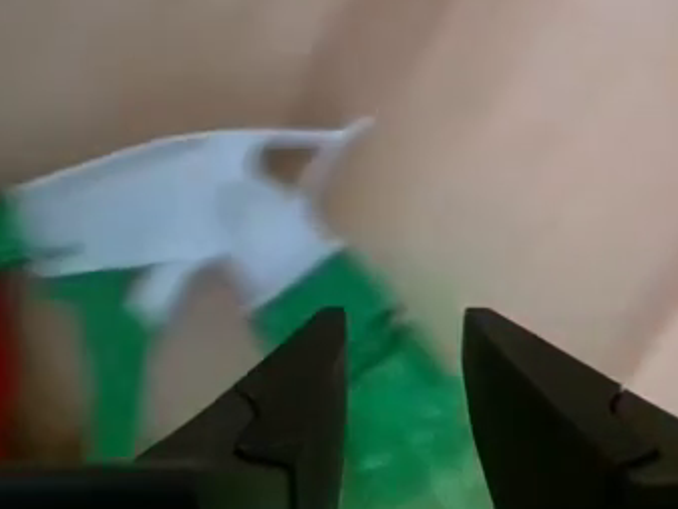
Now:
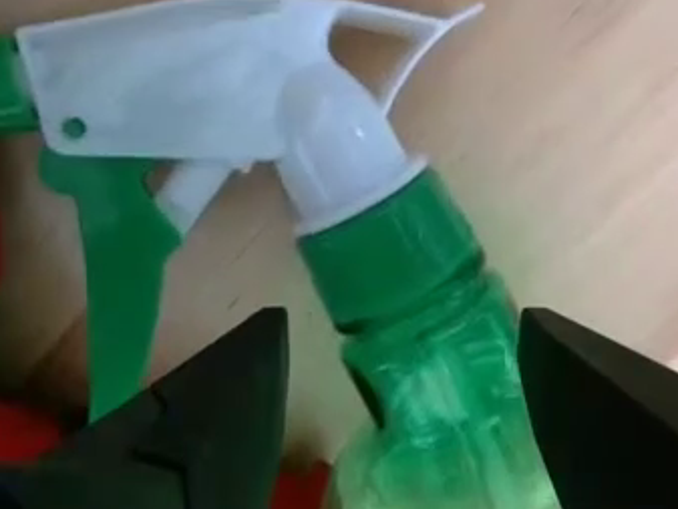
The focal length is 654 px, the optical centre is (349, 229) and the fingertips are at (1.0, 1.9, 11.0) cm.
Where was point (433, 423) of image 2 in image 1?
[377, 449]
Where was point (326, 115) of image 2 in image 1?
[249, 213]
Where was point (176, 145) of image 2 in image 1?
[142, 255]
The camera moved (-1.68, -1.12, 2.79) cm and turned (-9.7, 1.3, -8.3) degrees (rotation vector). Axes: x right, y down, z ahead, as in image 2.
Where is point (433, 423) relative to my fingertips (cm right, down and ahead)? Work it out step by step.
Same point in image 1: (377, 449)
Lens distortion: small
Corrected for the turn = (377, 449) rotated by (9.7, -1.3, 8.3) degrees = (338, 332)
Disparity in x = 338 - 433 = -95 px
Pixels from centre = 338 - 349 = -11 px
Depth = (focal length * move right - pixels from centre * move ahead) / disparity = (654 * (-1.68) - (-11) * 2.79) / (-95) = (-1098.72 - (-30.69)) / (-95) = -1068.03 / (-95) = 11.2 cm
Right of the camera = (x - centre x) * depth / focal length = (433 - 349) * 11.2 / 654 = 1.4 cm
Down from the camera = (y - centre y) * depth / focal length = (423 - 229) * 11.2 / 654 = 3.3 cm
From the fingertips = (right, down, depth) - fingertips = (1.4, 3.3, 11.2) - (1.0, 1.9, 11.0) = (0.4, 1.4, 0.2) cm
Between the fingers? maybe
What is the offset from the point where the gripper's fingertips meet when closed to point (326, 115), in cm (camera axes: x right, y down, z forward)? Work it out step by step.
Same point in image 1: (249, 213)
Lens distortion: small
Corrected for the turn = (249, 213) rotated by (9.7, -1.3, 8.3) degrees = (243, 85)
Disparity in x = 243 - 326 = -83 px
Pixels from centre = 243 - 349 = -106 px
Depth = (focal length * move right - pixels from centre * move ahead) / disparity = (654 * (-1.68) - (-106) * 2.79) / (-83) = (-1098.72 - (-295.74)) / (-83) = -802.98 / (-83) = 9.7 cm
Right of the camera = (x - centre x) * depth / focal length = (326 - 349) * 9.7 / 654 = -0.3 cm
Down from the camera = (y - centre y) * depth / focal length = (115 - 229) * 9.7 / 654 = -1.7 cm
From the fingertips = (right, down, depth) - fingertips = (-0.3, -1.7, 9.7) - (1.0, 1.9, 11.0) = (-1.3, -3.6, -1.3) cm
Between the fingers? no
